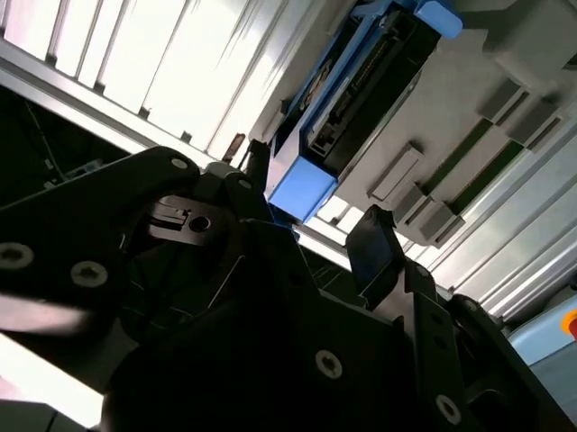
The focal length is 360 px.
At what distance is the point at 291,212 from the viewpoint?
165mm

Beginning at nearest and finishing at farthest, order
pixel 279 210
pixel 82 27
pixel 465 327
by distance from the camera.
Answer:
pixel 465 327, pixel 279 210, pixel 82 27

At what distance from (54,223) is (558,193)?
1.305 ft

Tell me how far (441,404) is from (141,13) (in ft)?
0.995

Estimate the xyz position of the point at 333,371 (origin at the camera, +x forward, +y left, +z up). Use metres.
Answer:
(0.063, -0.008, -0.028)

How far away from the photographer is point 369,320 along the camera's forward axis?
8.8 centimetres

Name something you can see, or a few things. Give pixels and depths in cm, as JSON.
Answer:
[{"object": "plate", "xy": [505, 117], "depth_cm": 27.0}, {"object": "disk", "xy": [361, 90], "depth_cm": 14.2}]

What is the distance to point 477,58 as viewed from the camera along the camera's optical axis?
26.8 centimetres

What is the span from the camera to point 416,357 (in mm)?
77

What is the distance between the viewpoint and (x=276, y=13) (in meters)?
0.262

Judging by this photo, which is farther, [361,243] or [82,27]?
[82,27]

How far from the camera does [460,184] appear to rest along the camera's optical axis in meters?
0.317

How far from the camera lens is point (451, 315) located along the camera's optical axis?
11.3cm

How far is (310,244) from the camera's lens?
361mm

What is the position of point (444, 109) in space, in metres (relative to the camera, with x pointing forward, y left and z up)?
(0.287, -0.128, 0.085)

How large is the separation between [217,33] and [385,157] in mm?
168

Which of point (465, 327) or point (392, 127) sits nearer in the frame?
point (465, 327)

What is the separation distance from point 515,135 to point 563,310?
0.197 metres
